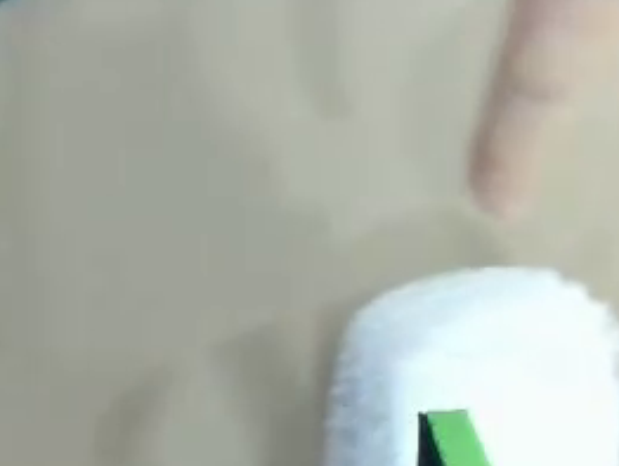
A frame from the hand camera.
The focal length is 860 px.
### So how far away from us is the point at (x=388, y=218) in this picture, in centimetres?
29.1cm

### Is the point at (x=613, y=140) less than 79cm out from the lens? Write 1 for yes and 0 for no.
1

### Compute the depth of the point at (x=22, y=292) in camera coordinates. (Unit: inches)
10.1in

